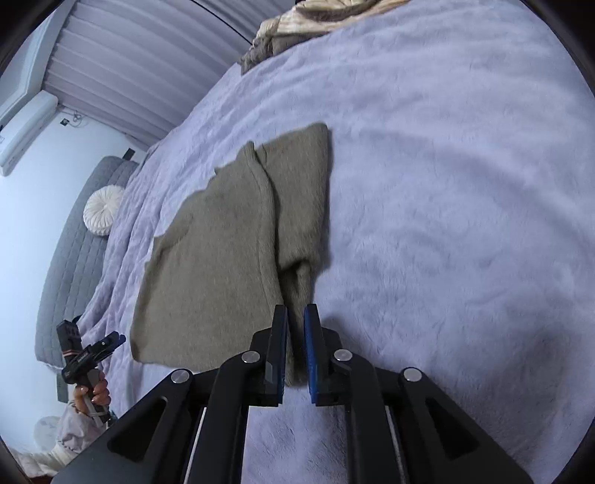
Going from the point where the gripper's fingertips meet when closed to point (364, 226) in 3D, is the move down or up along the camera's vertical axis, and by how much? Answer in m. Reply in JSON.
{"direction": "up", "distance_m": 0.055}

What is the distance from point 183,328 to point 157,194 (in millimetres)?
729

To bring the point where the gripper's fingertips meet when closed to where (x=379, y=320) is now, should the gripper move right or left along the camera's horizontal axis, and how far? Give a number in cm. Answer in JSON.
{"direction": "right", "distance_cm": 4.6}

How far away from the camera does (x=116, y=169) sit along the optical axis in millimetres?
1365

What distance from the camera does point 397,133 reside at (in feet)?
0.471

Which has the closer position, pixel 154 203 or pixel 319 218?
pixel 319 218

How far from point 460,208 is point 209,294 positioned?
22.1cm

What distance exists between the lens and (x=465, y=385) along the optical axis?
0.067 m

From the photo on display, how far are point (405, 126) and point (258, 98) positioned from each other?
1.025 ft

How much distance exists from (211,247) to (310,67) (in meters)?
0.302

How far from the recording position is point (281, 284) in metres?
0.161

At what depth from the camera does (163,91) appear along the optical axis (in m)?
1.320

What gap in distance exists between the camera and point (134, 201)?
103.5cm

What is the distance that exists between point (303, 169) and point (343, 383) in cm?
17.7

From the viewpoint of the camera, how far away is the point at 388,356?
0.099 m

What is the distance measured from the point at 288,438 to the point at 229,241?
184 mm

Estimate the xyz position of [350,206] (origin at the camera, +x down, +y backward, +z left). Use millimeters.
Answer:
(-34, -156, -42)

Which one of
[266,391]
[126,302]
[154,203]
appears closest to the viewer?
[266,391]

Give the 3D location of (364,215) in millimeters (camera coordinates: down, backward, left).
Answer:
(-26, -145, -49)

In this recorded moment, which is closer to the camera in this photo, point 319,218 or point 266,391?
point 266,391

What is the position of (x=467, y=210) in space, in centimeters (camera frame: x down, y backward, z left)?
(-2.3, -9.4, -9.4)

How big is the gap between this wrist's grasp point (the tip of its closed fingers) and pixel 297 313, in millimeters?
18

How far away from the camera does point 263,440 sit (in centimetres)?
11.8

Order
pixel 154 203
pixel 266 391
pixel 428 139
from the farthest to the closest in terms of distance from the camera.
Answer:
pixel 154 203 > pixel 428 139 > pixel 266 391

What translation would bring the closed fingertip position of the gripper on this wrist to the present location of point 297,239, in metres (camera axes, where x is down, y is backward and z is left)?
(-0.048, -0.036, -0.004)

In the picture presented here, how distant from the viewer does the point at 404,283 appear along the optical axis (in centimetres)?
11.0

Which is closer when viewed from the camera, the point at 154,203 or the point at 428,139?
the point at 428,139
